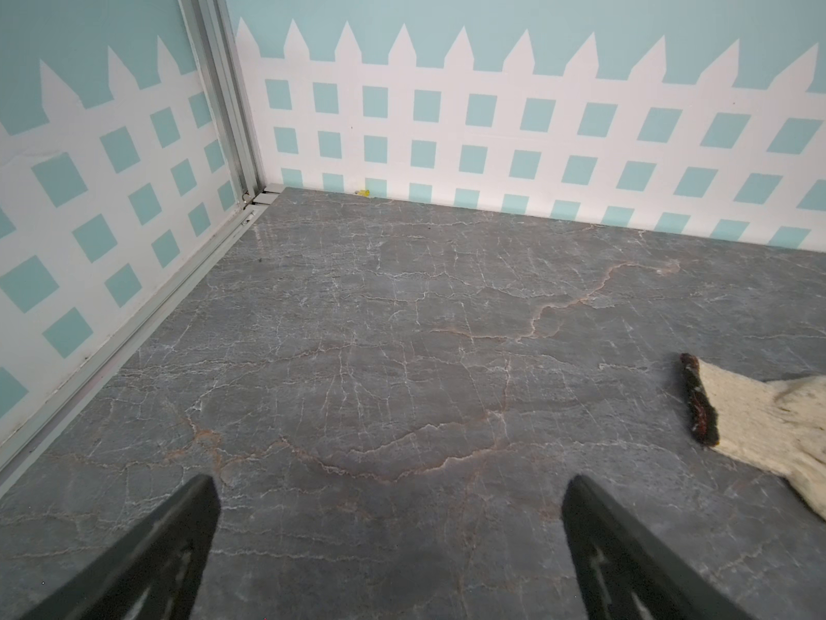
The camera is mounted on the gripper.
### Where's the cream knit glove at 788,424 relative to the claw, left or right?
right

### How much more must the gripper move forward for its fingers to be level with the cream knit glove at 788,424?
approx. 0.090 meters

